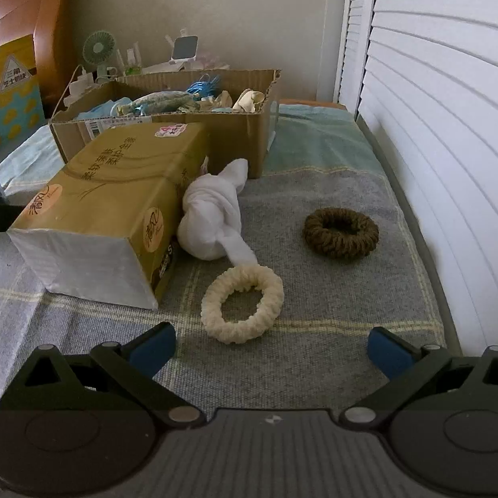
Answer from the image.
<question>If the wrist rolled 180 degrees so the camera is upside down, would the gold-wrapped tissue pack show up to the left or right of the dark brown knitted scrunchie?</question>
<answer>right</answer>
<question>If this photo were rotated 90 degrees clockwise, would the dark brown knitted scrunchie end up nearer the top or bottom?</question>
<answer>bottom</answer>
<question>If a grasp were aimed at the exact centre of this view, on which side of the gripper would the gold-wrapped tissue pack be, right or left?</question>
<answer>left</answer>
